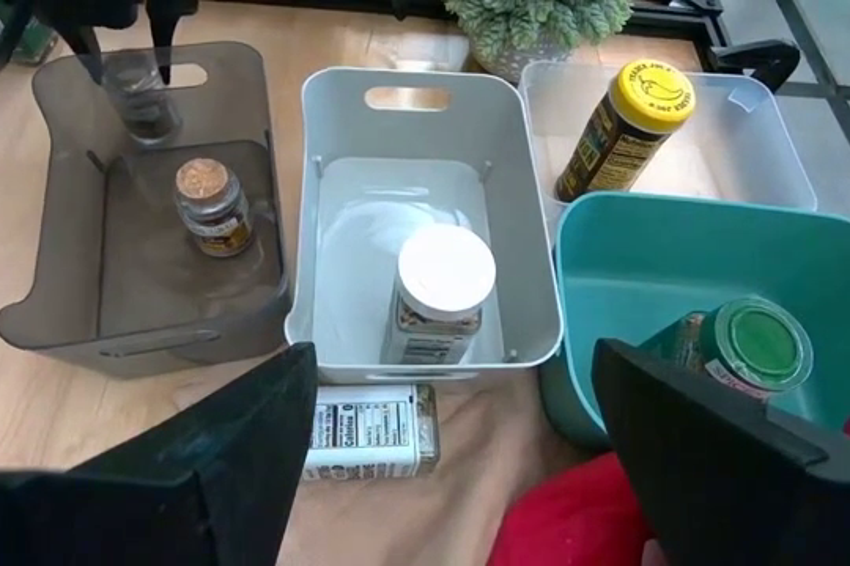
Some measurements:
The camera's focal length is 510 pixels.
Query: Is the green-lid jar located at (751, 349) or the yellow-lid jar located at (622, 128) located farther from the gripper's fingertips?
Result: the yellow-lid jar
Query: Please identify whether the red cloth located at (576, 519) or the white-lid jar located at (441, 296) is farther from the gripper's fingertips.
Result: the red cloth
